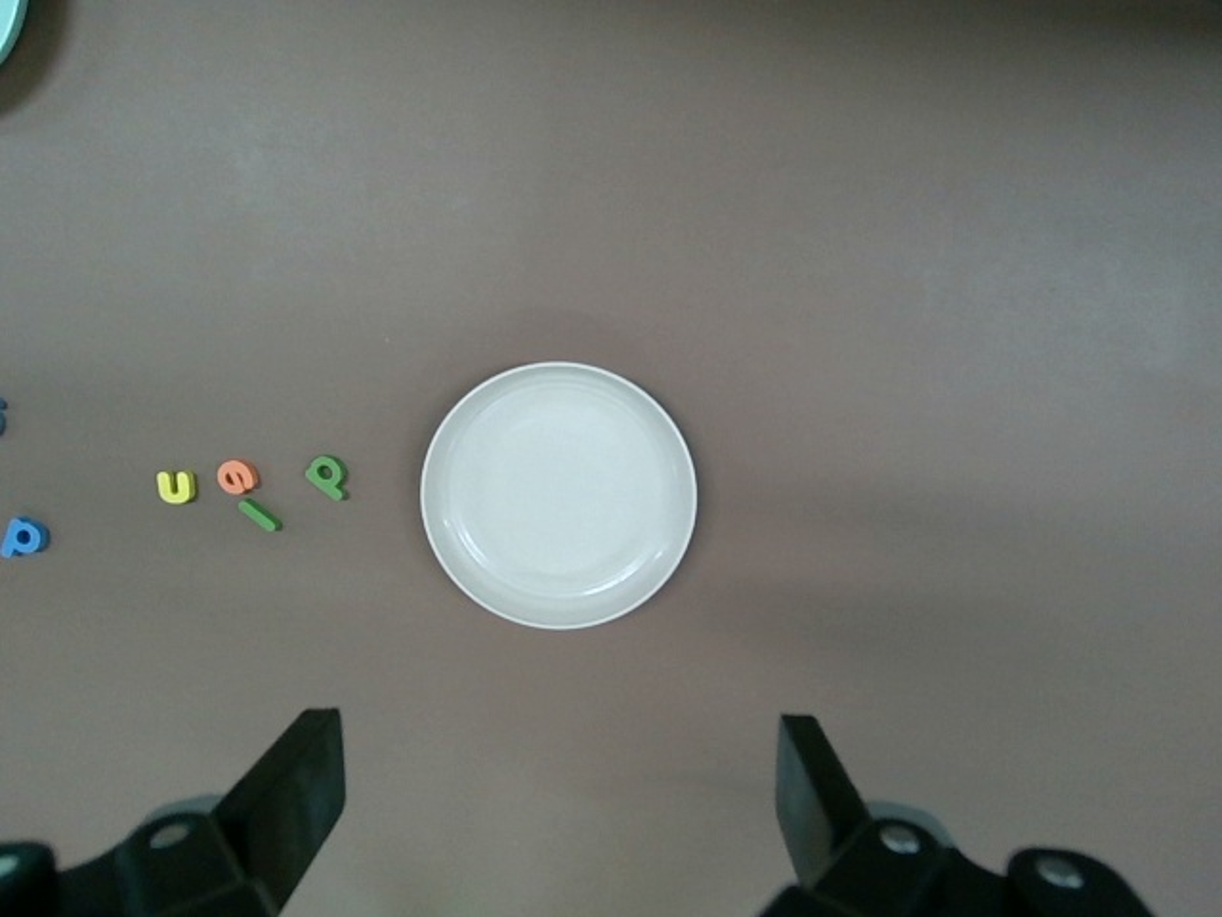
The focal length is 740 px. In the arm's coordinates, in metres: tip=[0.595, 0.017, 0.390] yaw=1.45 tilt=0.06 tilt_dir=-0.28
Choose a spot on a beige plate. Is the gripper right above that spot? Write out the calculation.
Beige plate: at (556, 493)
Where the gripper would land: (600, 451)
Error right in the picture ~ -0.033 m
Error up in the picture ~ -0.031 m
Picture right, in the arm's axes = (cos(yaw), sin(yaw)) = (cos(1.45), sin(1.45)) = (0.121, 0.993)
Picture up, in the arm's axes = (-sin(yaw), cos(yaw)) = (-0.993, 0.121)
Move = error right * picture right + error up * picture up = -0.033 * (0.121, 0.993) + (-0.031) * (-0.993, 0.121) = (0.027, -0.037) m
Goal = tip + move = (0.595, 0.017) + (0.027, -0.037) = (0.622, -0.020) m
Distance to move = sqrt(0.027**2 + (-0.037)**2) = 0.046 m
Lined up (within 0.02 m)? 0.046 >= 0.02, so no
